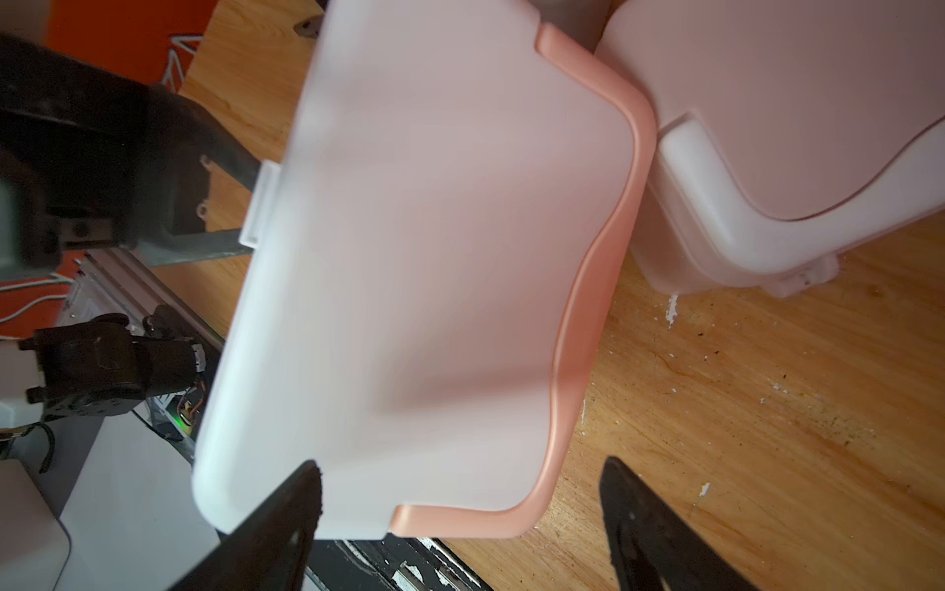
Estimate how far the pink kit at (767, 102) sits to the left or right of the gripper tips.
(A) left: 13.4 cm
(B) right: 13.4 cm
(B) right: 13.4 cm
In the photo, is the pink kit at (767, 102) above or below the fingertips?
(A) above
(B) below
(A) above
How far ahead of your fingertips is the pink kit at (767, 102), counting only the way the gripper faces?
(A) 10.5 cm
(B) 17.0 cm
(A) 10.5 cm
